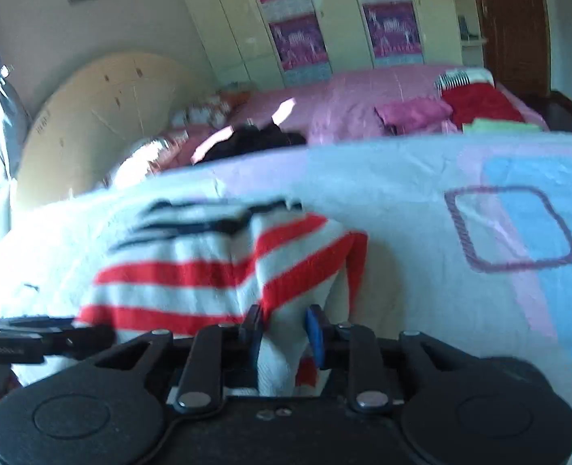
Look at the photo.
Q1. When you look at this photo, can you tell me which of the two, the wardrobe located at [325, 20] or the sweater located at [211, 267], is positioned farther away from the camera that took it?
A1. The wardrobe is further away.

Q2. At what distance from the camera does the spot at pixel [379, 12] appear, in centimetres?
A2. 174.2 centimetres, roughly.

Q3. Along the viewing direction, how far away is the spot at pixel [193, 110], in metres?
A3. Around 1.666 metres.

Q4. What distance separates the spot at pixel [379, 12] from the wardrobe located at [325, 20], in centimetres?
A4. About 42.3 centimetres, straight-line.

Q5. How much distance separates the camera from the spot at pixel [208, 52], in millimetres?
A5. Close to 2200 millimetres.

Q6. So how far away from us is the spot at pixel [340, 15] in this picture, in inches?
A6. 71.9 inches, roughly.

